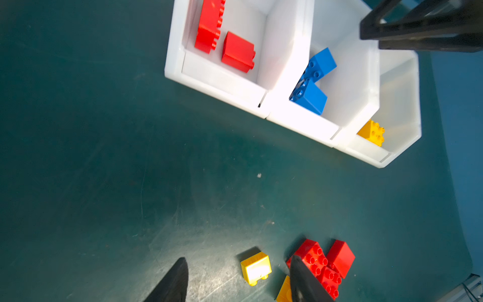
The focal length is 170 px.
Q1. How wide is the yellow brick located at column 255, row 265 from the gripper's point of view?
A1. around 3.3 cm

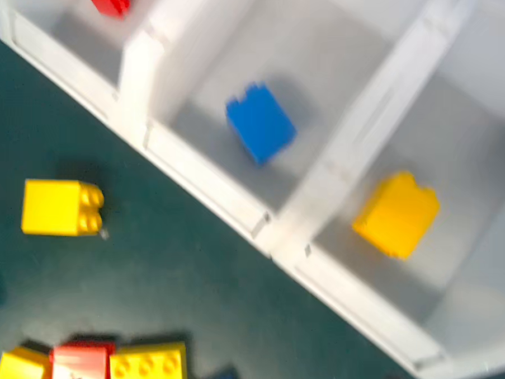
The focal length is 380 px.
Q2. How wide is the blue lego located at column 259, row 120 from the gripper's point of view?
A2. around 3.3 cm

